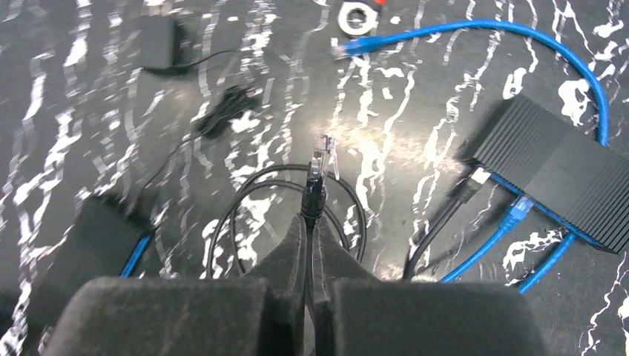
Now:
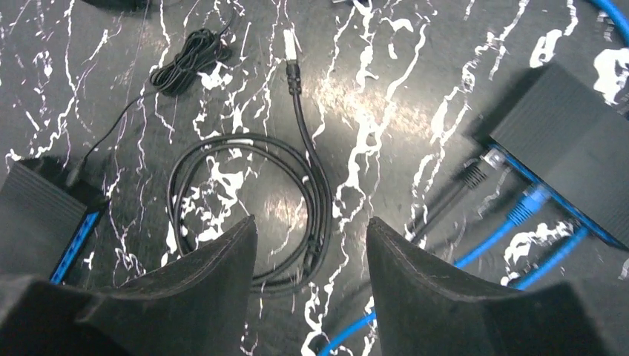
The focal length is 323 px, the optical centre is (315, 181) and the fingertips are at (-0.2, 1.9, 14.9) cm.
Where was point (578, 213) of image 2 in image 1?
[561, 220]
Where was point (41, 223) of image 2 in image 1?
[103, 248]
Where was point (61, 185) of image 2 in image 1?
[119, 216]
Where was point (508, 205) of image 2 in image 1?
[500, 216]
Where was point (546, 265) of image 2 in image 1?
[541, 269]
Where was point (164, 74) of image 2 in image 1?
[204, 122]
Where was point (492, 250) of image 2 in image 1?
[490, 258]
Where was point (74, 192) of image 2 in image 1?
[130, 222]
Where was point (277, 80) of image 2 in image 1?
[295, 122]
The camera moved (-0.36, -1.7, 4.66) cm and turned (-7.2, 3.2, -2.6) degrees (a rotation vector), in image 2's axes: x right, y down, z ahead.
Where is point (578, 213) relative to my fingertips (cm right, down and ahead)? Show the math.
Match in image 1: (561, 220)
Lens distortion: small
With the camera's turn undone = (561, 220) rotated by (7.2, -3.2, 2.6) degrees = (531, 189)
Disparity in x = 531 - 578 = -47 px
Pixels from centre = 531 - 315 = 216 px
Depth = (focal length · move right - pixels from centre · move ahead) / disparity = (323 · (-0.36) - 216 · 4.66) / (-47) = (-116.28 - 1006.56) / (-47) = -1122.84 / (-47) = 23.9 cm
Right of the camera ≈ 19.8 cm
Down from the camera ≈ 2.5 cm
From the fingertips = (right, down, depth) - fingertips = (19.8, 2.5, 23.9) - (-0.2, 1.9, 14.9) = (20.0, 0.6, 9.0) cm
Would closing now pinch that exact spot? no
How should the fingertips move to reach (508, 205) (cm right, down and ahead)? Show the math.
Match in image 1: (500, 216)
Lens distortion: small
With the camera's turn undone = (500, 216) rotated by (7.2, -3.2, 2.6) degrees = (475, 182)
Disparity in x = 475 - 508 = -33 px
Pixels from centre = 475 - 315 = 160 px
Depth = (focal length · move right - pixels from centre · move ahead) / disparity = (323 · (-0.36) - 160 · 4.66) / (-33) = (-116.28 - 745.6) / (-33) = -861.88 / (-33) = 26.1 cm
Right of the camera ≈ 15.8 cm
Down from the camera ≈ 1.9 cm
From the fingertips = (right, down, depth) - fingertips = (15.8, 1.9, 26.1) - (-0.2, 1.9, 14.9) = (16.0, 0.0, 11.2) cm
Would closing now pinch that exact spot? no
